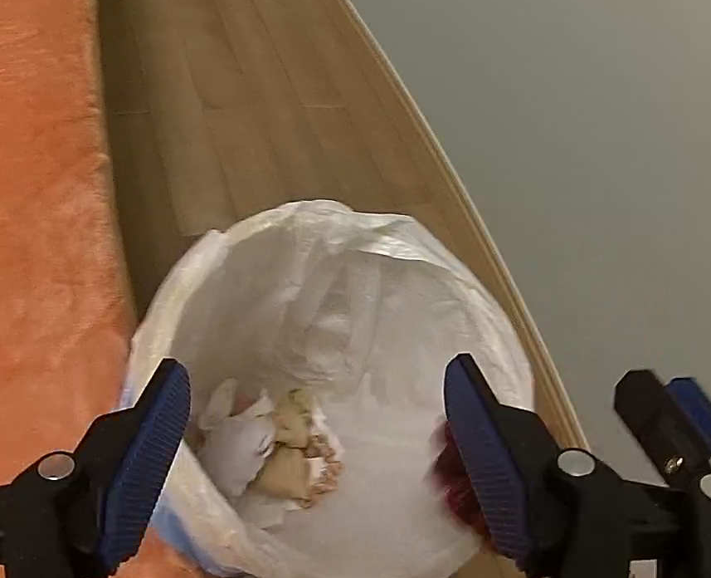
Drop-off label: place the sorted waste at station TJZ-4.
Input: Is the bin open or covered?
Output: The bin is open, with nothing covering its top.
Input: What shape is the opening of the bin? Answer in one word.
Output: Round
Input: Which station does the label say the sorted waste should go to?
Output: The sorted waste should go to station TJZ-4.
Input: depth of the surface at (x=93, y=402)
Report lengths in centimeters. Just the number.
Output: 25.8
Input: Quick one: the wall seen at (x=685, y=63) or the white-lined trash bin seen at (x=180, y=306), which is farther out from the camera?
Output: wall
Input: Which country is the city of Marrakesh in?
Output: Marrakesh is in Morocco.
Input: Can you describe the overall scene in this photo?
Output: The camera looks down into a bin lined with a white plastic bag, with some crumpled white and tan rubbish at the bottom and a blurry dark red item near the right-hand gripper finger. Black and blue gripper fingers reach in from the sides. Around the bin are a wood-look floor, a plain greyish wall and a fuzzy orange fabric surface.
